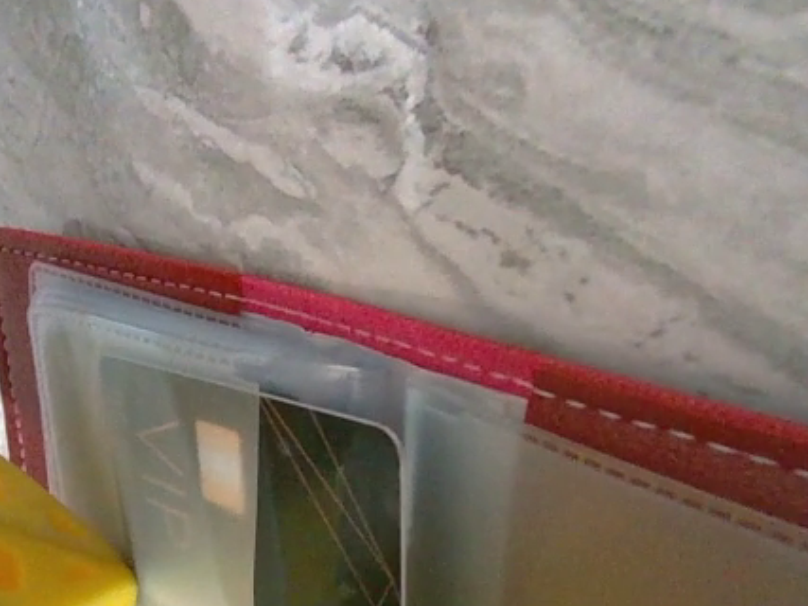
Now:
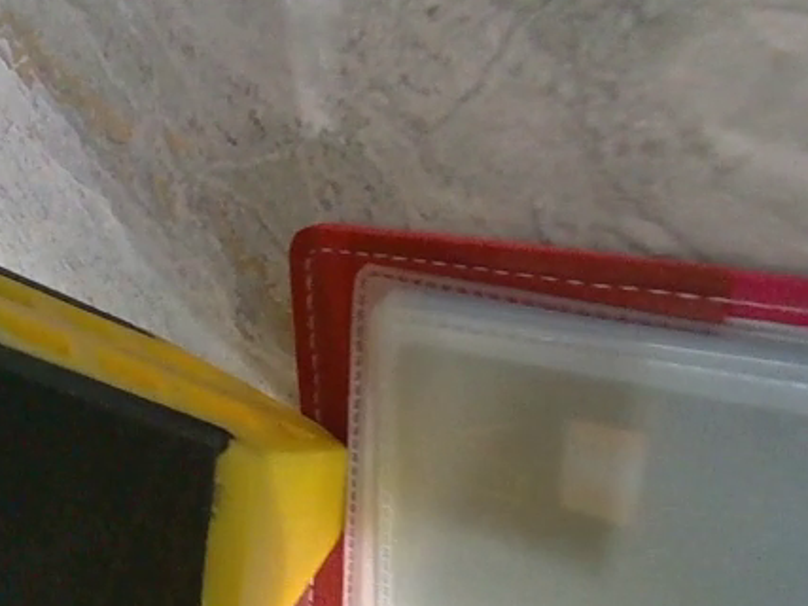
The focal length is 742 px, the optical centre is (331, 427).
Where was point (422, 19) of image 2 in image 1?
[9, 86]
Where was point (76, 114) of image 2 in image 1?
out of view
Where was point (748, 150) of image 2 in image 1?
[153, 178]
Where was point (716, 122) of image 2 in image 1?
[137, 159]
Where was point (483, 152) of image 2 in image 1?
[49, 180]
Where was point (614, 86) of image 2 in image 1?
[94, 134]
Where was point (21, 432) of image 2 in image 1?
out of view
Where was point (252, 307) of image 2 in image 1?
out of view
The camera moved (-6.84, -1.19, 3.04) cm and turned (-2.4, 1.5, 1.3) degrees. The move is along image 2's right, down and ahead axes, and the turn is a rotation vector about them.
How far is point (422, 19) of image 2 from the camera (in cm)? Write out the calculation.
Same point in image 1: (9, 86)
Lens distortion: small
With the camera's turn undone = (9, 86) rotated by (2.4, -1.5, -1.3) degrees = (-30, 51)
Parallax in x = -30 - 422 = -452 px
Pixels from centre = -30 - 331 = -361 px
Depth = (focal length * move right - pixels from centre * move ahead) / parallax = (742 * (-6.84) - (-361) * 3.04) / (-452) = (-5075.28 - (-1097.44)) / (-452) = -3977.84 / (-452) = 8.8 cm
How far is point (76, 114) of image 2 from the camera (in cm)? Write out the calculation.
Same point in image 1: out of view, so can't triangulate
Depth by eye ≈ 13.4 cm
